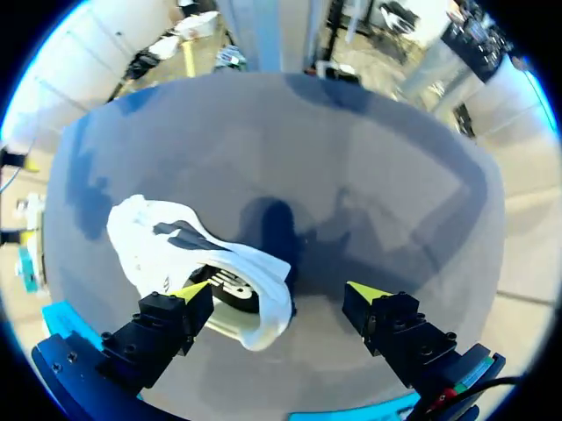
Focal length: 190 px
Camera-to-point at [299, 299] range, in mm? Approx. 233 mm
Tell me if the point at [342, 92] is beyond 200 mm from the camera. Yes
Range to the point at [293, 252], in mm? Approx. 238 mm
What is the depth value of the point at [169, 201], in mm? Approx. 247 mm
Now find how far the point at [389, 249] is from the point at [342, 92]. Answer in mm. Approx. 267 mm
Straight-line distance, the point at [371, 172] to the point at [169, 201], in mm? Approx. 306 mm
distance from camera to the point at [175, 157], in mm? Approx. 253 mm
